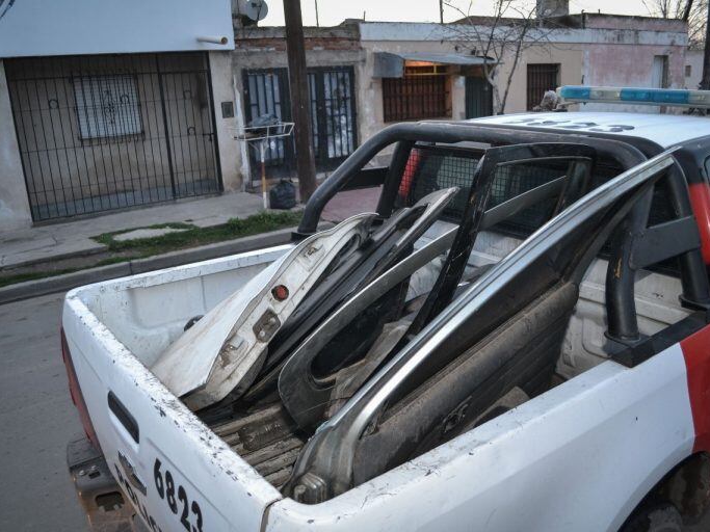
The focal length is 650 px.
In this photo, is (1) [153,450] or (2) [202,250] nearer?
(1) [153,450]

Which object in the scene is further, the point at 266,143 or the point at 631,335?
the point at 266,143

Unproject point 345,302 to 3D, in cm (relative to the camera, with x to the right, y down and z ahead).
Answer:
(-3, 13, 230)

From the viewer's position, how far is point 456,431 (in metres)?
2.01

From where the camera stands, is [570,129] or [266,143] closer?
[570,129]

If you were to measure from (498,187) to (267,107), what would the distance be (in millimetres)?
10326

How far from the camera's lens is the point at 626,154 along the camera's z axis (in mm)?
2284

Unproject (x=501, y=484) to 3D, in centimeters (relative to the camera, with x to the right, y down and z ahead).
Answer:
(36, 54, 160)

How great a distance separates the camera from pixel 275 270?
90.1 inches

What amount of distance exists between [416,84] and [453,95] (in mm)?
1027

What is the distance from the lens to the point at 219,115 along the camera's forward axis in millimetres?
12118

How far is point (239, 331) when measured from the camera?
2.24m

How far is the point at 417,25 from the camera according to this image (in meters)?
14.9

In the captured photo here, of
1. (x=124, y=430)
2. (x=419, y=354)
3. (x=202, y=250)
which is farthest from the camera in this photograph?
(x=202, y=250)

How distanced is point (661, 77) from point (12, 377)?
2266 cm

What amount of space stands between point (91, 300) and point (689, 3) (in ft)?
91.8

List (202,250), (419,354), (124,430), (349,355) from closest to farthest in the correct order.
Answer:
1. (419,354)
2. (124,430)
3. (349,355)
4. (202,250)

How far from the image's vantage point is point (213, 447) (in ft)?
5.32

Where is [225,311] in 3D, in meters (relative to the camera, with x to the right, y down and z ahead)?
(-0.50, 0.17, 2.48)

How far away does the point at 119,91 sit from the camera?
12462mm

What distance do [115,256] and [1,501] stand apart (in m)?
5.26

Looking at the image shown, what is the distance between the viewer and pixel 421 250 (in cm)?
239

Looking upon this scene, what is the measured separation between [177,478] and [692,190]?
1990 millimetres
